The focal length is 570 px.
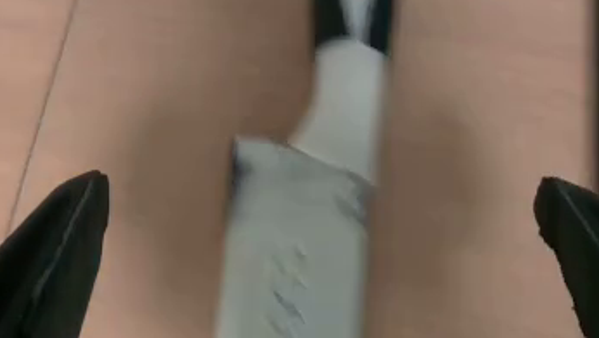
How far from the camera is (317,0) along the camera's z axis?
0.214 metres

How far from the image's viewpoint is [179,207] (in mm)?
198

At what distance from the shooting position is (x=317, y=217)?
0.594 feet

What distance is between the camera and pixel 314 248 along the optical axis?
0.582 ft

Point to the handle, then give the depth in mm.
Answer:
(352,51), 201 mm

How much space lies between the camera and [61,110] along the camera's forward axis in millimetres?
212

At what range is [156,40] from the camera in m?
0.225

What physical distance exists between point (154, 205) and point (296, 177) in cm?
5.3

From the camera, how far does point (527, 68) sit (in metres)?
0.223

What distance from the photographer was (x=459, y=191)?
0.203m

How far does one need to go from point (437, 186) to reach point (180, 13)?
12.2 centimetres

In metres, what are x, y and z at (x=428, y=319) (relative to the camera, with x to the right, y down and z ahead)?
(0.043, 0.050, 0.186)

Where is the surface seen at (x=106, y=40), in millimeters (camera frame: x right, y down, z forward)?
(-76, -50, 225)

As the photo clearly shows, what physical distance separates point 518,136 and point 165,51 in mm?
138

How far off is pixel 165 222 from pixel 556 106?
0.151 meters
